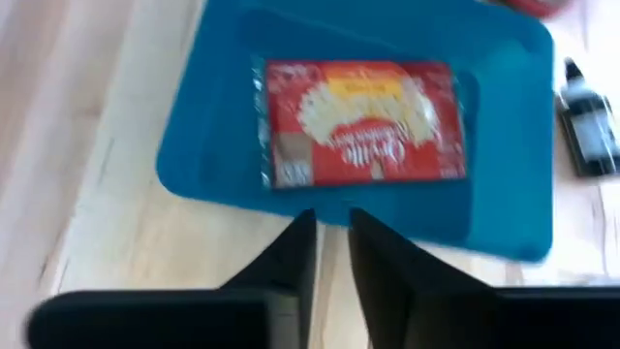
Determine whether the surface at (175,149) is located at a distance greater than 24 centimeters from the camera.
(a) Yes
(b) No
Answer: b
Please tell me the depth of the surface at (464,193) as seen from the camera.
(a) 80 centimeters
(b) 27 centimeters
(c) 136 centimeters
(d) 47 centimeters
Answer: b
Quick one: the surface at (564,164) nearer the lens than the surface at (19,260)?
(a) Yes
(b) No
Answer: b
Give me the depth of the packet at (358,122).
(a) 101 centimeters
(b) 25 centimeters
(c) 50 centimeters
Answer: b
How far away from the viewer does the surface at (309,90) sit?
(a) 17 centimeters
(b) 36 centimeters
(c) 25 centimeters
(d) 12 centimeters
Answer: c
